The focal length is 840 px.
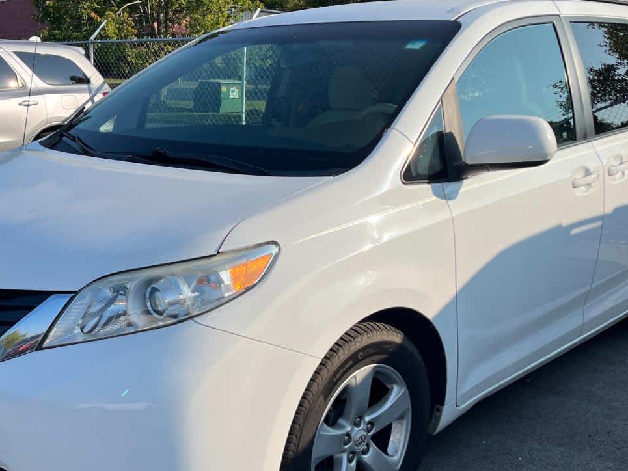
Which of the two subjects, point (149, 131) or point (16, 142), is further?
point (16, 142)

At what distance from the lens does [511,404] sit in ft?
13.2

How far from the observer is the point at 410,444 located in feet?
9.58

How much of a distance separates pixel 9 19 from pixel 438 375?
55.5 meters

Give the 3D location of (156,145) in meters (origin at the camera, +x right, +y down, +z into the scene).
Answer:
(-0.61, -0.35, 3.23)

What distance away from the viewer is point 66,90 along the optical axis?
896 centimetres

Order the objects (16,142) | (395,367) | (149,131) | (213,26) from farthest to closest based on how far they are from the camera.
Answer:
(213,26), (16,142), (149,131), (395,367)

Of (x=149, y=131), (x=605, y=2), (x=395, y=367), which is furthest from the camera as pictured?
(x=605, y=2)

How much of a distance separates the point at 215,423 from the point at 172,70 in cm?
217

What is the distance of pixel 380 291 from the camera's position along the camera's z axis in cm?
261

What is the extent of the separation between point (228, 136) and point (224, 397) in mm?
1289

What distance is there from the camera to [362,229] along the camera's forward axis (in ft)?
8.57

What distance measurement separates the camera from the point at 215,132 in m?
3.25

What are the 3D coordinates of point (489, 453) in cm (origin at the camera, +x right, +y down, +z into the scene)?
(74, 92, 354)

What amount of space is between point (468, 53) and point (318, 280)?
4.09 ft

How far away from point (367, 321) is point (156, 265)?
28.6 inches

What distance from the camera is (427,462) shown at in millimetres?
3428

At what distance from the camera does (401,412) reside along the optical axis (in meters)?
2.85

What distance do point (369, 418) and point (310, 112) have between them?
1.19 metres

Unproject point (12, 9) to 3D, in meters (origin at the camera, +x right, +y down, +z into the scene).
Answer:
(-19.10, -14.29, 52.80)

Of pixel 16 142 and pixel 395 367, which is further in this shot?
pixel 16 142

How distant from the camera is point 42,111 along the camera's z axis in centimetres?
873

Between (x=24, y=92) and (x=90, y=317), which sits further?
(x=24, y=92)
